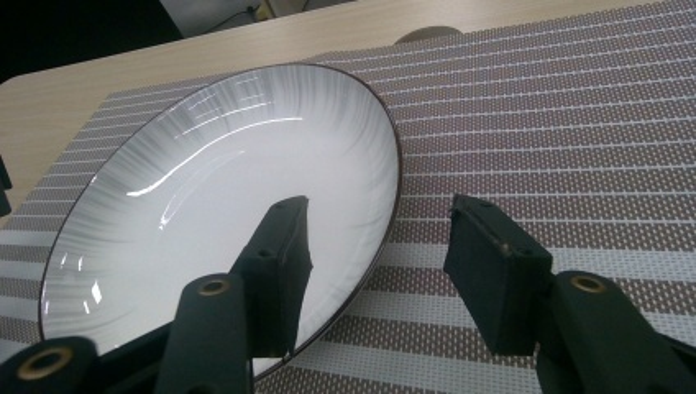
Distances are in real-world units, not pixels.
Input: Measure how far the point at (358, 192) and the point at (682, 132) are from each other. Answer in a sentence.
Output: The point at (682, 132) lies at a distance from the point at (358, 192) of about 141 millimeters.
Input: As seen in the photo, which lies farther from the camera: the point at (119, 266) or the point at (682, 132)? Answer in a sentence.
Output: Between the point at (119, 266) and the point at (682, 132), the one lying at greater depth is the point at (119, 266).
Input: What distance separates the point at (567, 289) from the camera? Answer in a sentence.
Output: The image puts the point at (567, 289) at a depth of 65 millimeters.
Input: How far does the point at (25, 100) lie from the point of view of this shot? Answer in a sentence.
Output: The point at (25, 100) sits 401 millimeters from the camera.
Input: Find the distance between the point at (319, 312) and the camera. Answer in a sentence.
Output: From where the picture was taken, the point at (319, 312) is about 145 millimeters away.
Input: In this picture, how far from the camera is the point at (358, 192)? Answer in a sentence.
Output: The z-distance from the camera to the point at (358, 192) is 173 millimeters.
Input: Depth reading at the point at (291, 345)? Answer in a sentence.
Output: Looking through the camera, the point at (291, 345) is about 78 millimeters away.
